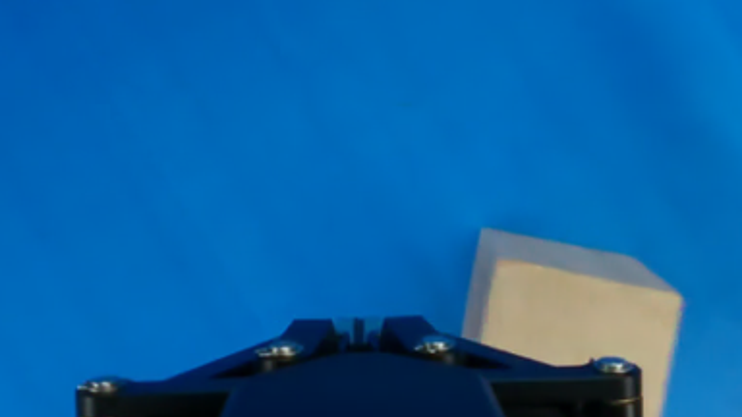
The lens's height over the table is 33.5 centimetres.
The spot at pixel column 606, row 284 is 6.0 centimetres above the table.
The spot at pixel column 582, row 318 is 6.0 centimetres above the table.
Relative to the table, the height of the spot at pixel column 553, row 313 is 6.0 centimetres.
